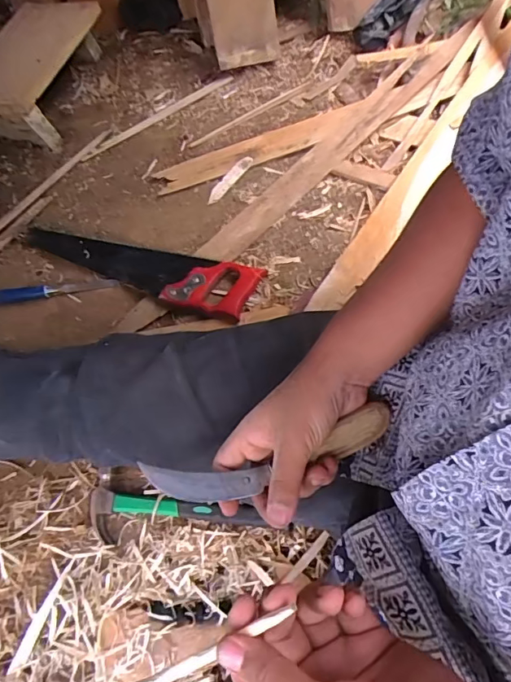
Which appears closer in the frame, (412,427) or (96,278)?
(412,427)

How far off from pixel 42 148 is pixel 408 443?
38.43 inches

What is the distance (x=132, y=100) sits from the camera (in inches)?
38.86

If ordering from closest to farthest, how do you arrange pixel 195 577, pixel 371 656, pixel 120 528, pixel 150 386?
pixel 371 656, pixel 150 386, pixel 195 577, pixel 120 528

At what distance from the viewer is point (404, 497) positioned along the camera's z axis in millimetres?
266

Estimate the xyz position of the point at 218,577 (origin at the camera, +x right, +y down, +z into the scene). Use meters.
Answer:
(-0.043, 0.275, 0.537)

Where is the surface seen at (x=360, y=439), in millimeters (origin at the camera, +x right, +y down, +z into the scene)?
(83, 77, 361)

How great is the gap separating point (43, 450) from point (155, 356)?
21.6 centimetres

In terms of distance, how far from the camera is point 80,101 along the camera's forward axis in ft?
3.37

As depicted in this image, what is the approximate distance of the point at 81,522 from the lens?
2.030ft

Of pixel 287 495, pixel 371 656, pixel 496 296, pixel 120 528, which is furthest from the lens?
pixel 120 528

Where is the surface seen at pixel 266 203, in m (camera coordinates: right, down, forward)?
(0.018, -0.228, 0.763)

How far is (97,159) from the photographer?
3.000ft

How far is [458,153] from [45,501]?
64.4 centimetres

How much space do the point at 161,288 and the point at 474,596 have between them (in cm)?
60.3

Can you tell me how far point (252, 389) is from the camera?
44.7 centimetres

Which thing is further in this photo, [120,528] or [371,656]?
[120,528]

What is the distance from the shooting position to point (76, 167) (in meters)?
0.92

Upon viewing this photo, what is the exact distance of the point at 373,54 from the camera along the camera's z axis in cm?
84.2

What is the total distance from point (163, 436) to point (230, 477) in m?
0.12

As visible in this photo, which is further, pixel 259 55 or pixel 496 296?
pixel 259 55

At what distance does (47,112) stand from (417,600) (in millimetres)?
1147

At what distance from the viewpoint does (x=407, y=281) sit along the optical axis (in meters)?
0.35
